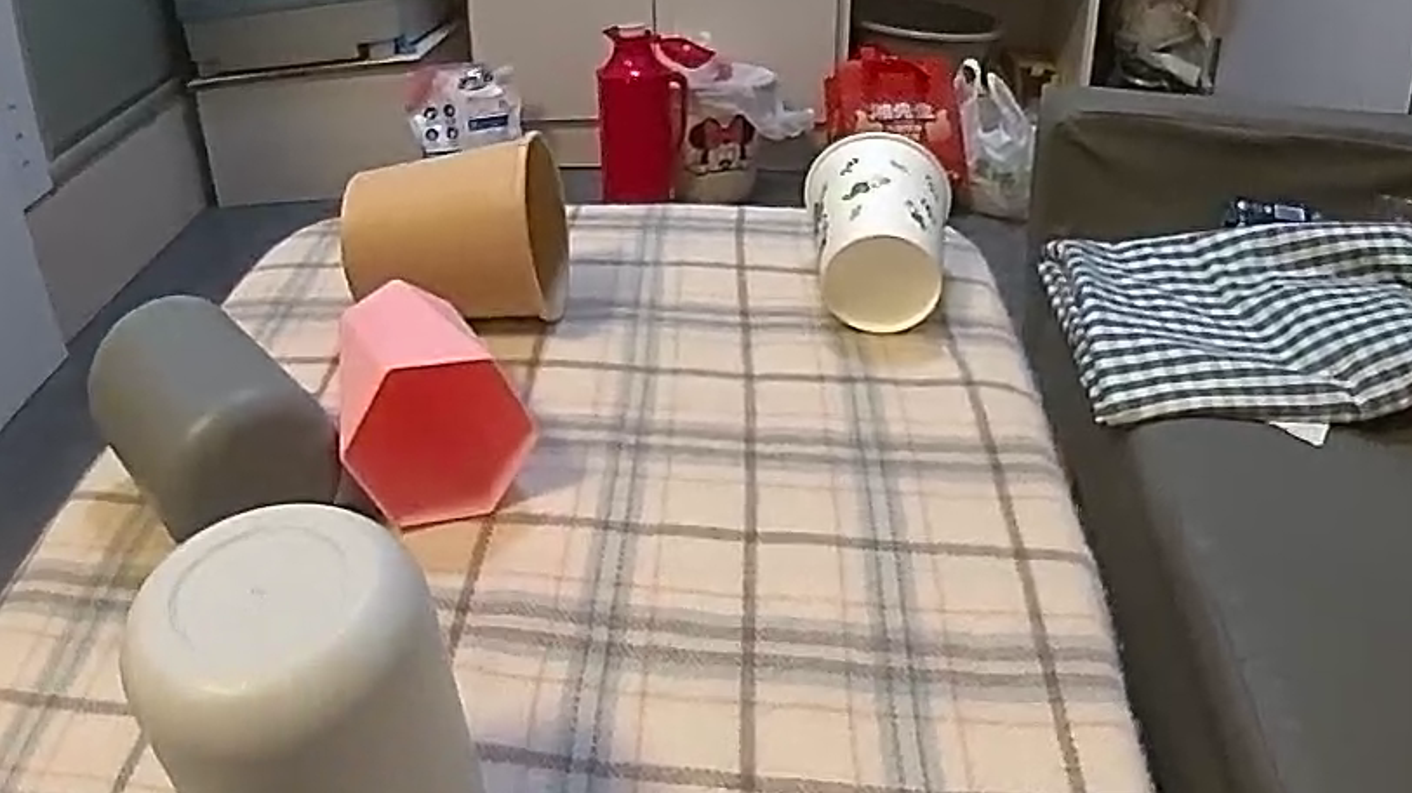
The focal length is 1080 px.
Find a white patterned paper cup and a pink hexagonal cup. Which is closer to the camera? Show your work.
White patterned paper cup: at (879, 230), depth ≈ 44.4 cm
Pink hexagonal cup: at (426, 409), depth ≈ 35.1 cm
Depths: 35.1 < 44.4
Closer: pink hexagonal cup
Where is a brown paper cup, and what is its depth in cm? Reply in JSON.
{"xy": [456, 230], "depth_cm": 43.8}
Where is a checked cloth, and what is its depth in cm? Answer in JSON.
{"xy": [1313, 331], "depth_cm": 81.1}
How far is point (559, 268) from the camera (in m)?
0.503
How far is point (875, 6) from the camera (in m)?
1.877
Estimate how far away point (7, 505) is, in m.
1.229
